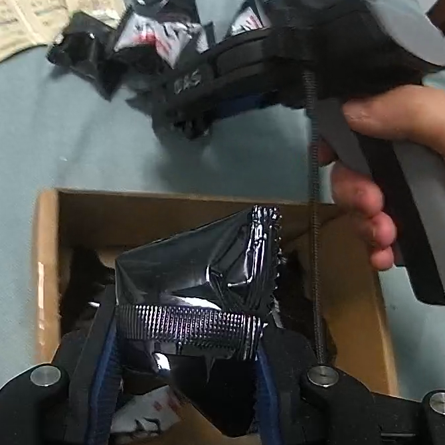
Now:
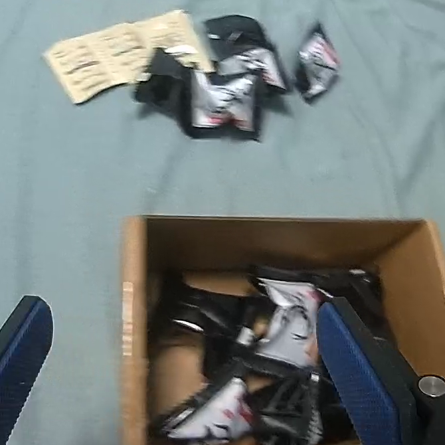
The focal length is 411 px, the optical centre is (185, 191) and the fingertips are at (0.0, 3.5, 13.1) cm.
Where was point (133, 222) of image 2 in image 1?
[47, 197]
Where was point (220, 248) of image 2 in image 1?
[136, 225]
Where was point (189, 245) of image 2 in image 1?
[103, 221]
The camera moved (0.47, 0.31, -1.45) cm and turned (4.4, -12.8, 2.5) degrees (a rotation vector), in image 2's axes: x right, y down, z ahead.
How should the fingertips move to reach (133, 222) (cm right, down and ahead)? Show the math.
Match in image 1: (47, 197)
Lens distortion: too large to triangulate
Depth by eye ≈ 17.9 cm
Right of the camera = (x − centre x) × depth ÷ focal length = (133 − 185) × 17.9 ÷ 411 = -2.3 cm
Down from the camera = (y − centre y) × depth ÷ focal length = (222 − 191) × 17.9 ÷ 411 = 1.4 cm
Offset = (right, down, depth) − fingertips = (-2.3, 1.4, 17.9) − (0.0, 3.5, 13.1) = (-2.3, -2.1, 4.8) cm
If I closed now, would that point be between the fingertips? no
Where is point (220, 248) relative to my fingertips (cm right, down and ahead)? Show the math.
Match in image 1: (136, 225)
Lens distortion: too large to triangulate
Depth by eye ≈ 21.9 cm
Right of the camera = (x − centre x) × depth ÷ focal length = (220 − 185) × 21.9 ÷ 411 = 1.9 cm
Down from the camera = (y − centre y) × depth ÷ focal length = (248 − 191) × 21.9 ÷ 411 = 3.0 cm
Offset = (right, down, depth) − fingertips = (1.9, 3.0, 21.9) − (0.0, 3.5, 13.1) = (1.9, -0.5, 8.8) cm
If I closed now, would that point be between the fingertips? no
